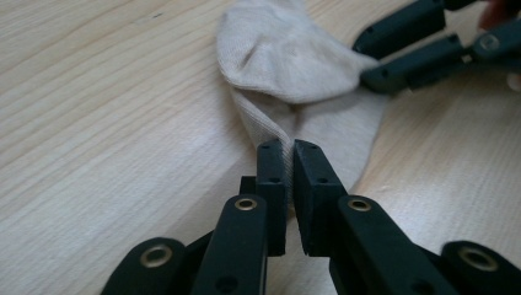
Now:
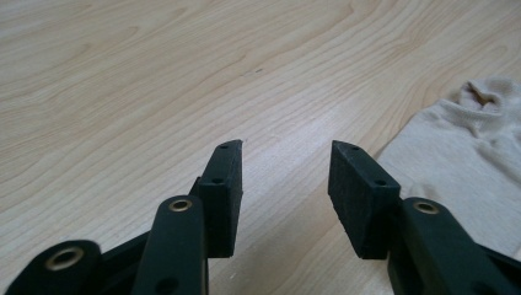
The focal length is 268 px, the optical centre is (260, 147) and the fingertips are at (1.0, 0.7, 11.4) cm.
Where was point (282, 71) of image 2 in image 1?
[189, 17]
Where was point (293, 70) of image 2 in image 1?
[204, 15]
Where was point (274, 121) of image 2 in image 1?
[173, 85]
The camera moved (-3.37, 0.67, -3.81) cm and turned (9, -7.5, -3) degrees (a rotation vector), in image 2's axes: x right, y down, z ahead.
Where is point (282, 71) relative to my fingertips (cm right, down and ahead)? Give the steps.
Match in image 1: (189, 17)
Lens distortion: small
Without the rotation = (189, 17) rotated by (-9, 7.5, 3) degrees = (234, 66)
Shift in x = 234 - 282 = -48 px
Pixels from centre = 234 - 260 = -26 px
Depth = (focal length * move right - pixels from centre * move ahead) / shift = (268 * (-3.37) - (-26) * (-3.81)) / (-48) = (-903.16 - 99.06) / (-48) = -1002.22 / (-48) = 20.9 cm
Right of the camera = (x - centre x) * depth / focal length = (282 - 260) * 20.9 / 268 = 1.7 cm
Down from the camera = (y - centre y) * depth / focal length = (71 - 147) * 20.9 / 268 = -5.9 cm
Offset = (right, down, depth) - fingertips = (1.7, -5.9, 20.9) - (1.0, 0.7, 11.4) = (0.7, -6.6, 9.5) cm
Would closing now pinch that exact spot? no
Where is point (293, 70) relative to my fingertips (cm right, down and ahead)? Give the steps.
Match in image 1: (204, 15)
Lens distortion: small
Without the rotation = (204, 15) rotated by (-9, 7.5, 3) degrees = (248, 64)
Shift in x = 248 - 293 = -45 px
Pixels from centre = 248 - 260 = -12 px
Depth = (focal length * move right - pixels from centre * move ahead) / shift = (268 * (-3.37) - (-12) * (-3.81)) / (-45) = (-903.16 - 45.72) / (-45) = -948.88 / (-45) = 21.1 cm
Right of the camera = (x - centre x) * depth / focal length = (293 - 260) * 21.1 / 268 = 2.6 cm
Down from the camera = (y - centre y) * depth / focal length = (70 - 147) * 21.1 / 268 = -6.1 cm
Offset = (right, down, depth) - fingertips = (2.6, -6.1, 21.1) - (1.0, 0.7, 11.4) = (1.6, -6.8, 9.7) cm
Would closing now pinch that exact spot? no
